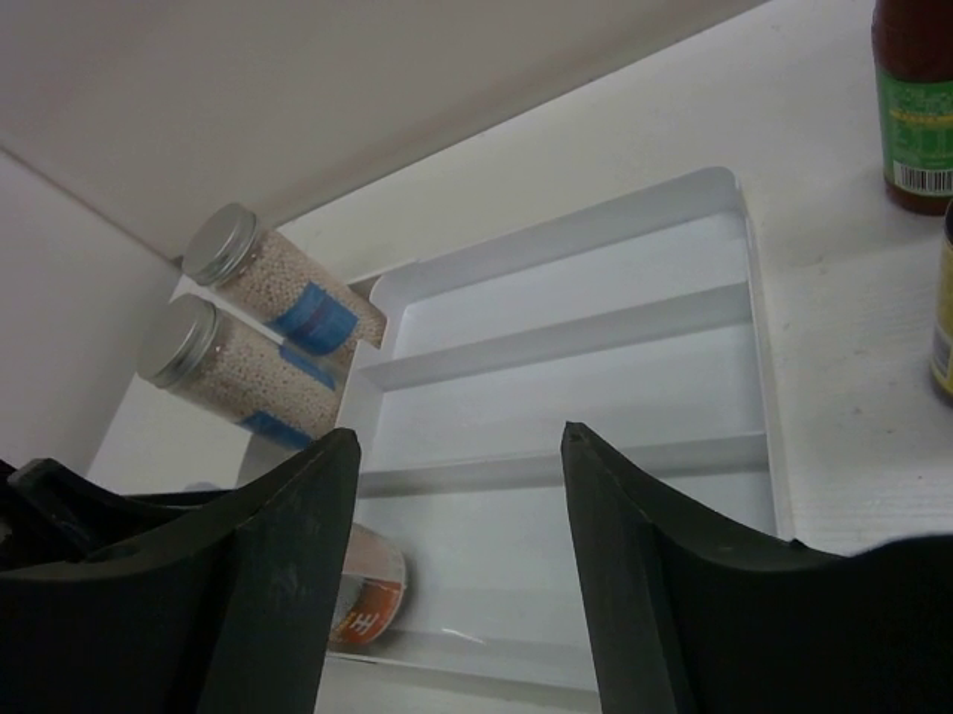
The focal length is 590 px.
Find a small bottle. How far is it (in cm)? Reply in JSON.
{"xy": [236, 256], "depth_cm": 36.1}
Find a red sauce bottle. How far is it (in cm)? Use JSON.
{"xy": [912, 29], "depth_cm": 21.3}
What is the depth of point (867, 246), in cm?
28.9
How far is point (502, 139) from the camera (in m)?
0.521
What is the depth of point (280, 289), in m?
0.387
